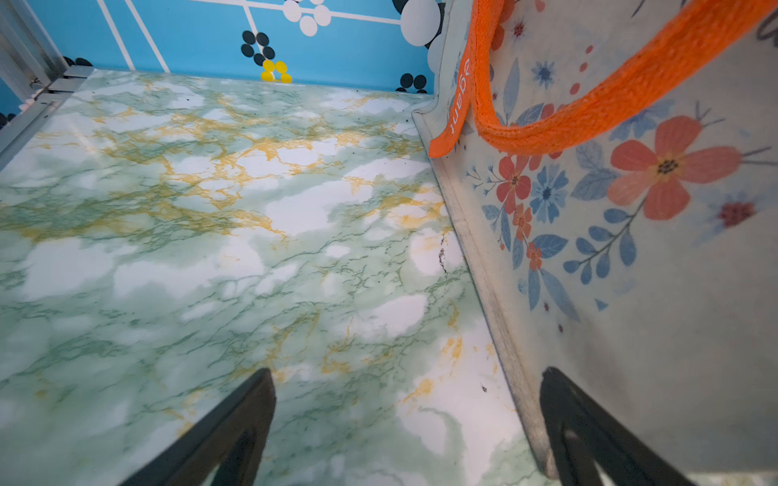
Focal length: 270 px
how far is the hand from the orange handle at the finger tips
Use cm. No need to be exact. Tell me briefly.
Right now, the orange handle is 13 centimeters from the gripper tips.
